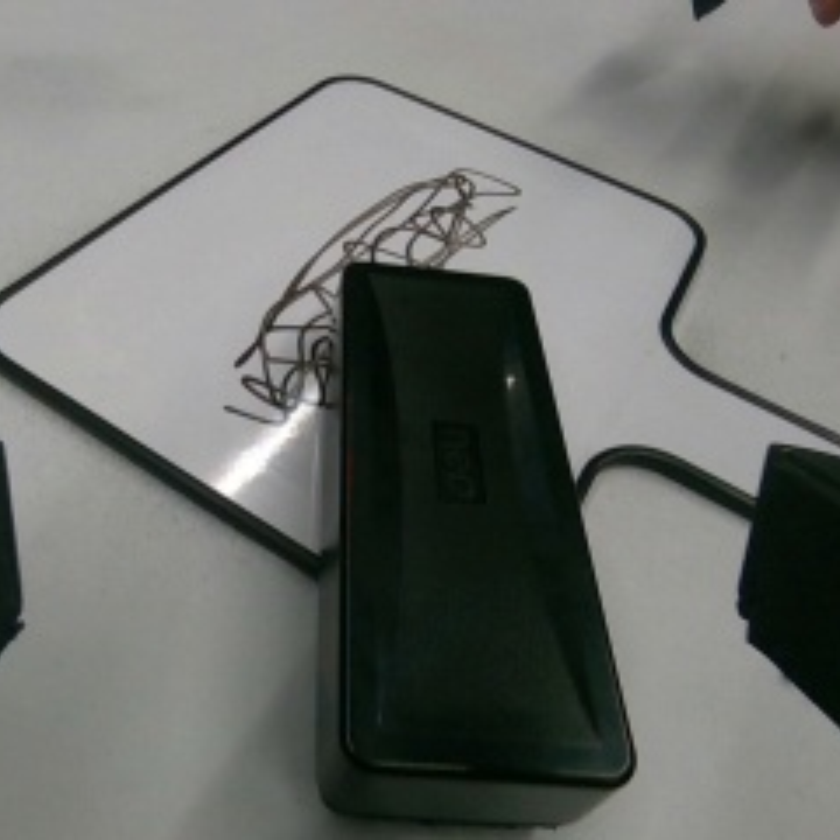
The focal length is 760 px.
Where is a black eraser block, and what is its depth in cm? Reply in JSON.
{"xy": [474, 733], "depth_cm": 12.6}
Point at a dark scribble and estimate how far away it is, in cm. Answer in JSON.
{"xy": [421, 225], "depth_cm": 25.7}
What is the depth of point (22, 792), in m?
0.14
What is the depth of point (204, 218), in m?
0.25
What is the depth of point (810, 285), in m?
0.27
